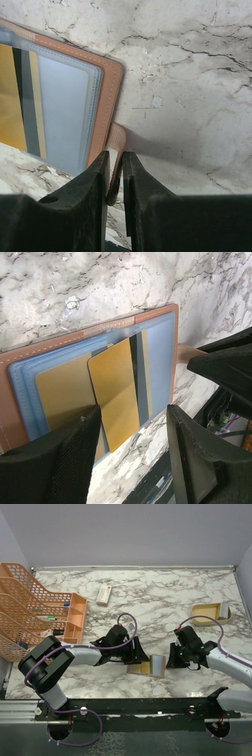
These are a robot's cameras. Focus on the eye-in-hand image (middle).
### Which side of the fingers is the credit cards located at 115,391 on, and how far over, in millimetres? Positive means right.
-13

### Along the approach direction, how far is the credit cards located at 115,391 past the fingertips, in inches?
0.7

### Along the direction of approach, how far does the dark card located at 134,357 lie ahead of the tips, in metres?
0.040

